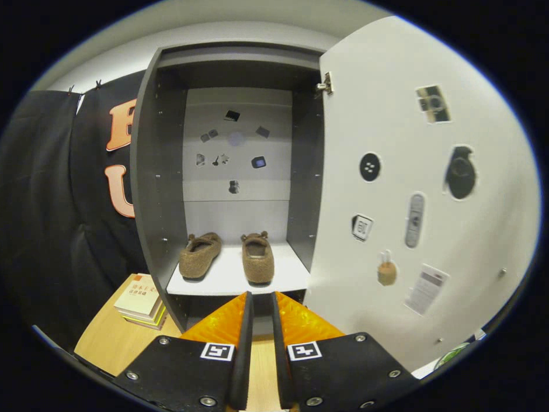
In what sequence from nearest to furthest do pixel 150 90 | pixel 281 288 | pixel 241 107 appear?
pixel 150 90 < pixel 281 288 < pixel 241 107

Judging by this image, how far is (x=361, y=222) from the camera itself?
0.824 ft

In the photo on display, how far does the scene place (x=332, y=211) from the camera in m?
0.325

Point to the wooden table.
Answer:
[115,340]

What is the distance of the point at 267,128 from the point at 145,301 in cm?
78.6

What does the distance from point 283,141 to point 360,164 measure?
39.7 cm

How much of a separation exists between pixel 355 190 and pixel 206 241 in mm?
375

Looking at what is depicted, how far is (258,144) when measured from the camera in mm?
584

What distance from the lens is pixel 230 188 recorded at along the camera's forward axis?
0.588 m

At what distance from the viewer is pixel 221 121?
0.542 meters

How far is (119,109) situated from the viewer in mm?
561

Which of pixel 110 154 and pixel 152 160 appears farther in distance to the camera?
pixel 110 154

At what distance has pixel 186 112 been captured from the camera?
1.640ft

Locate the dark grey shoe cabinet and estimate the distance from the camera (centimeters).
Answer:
[156,189], 34.7 centimeters

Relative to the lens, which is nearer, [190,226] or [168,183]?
[168,183]

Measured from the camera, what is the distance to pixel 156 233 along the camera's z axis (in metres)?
0.336

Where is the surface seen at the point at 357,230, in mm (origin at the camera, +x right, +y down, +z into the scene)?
(121, 39, 257)

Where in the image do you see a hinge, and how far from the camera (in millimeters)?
(326,83), 292 millimeters

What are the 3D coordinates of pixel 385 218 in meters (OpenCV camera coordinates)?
(0.137, 0.016, 0.207)

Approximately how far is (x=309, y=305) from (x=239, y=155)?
52.4cm
